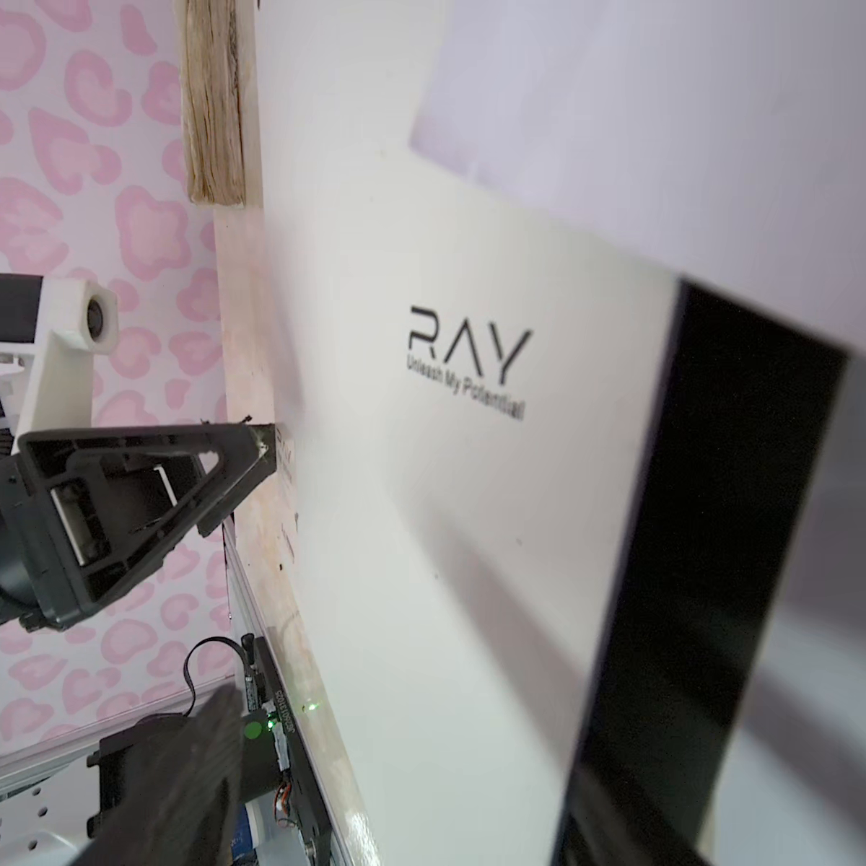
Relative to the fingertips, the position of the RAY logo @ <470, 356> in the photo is higher.
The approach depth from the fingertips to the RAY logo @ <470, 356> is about 0.02 m.
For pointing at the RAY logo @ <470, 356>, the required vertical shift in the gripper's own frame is up.
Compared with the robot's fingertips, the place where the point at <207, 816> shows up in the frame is lower.
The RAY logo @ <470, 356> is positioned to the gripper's right.
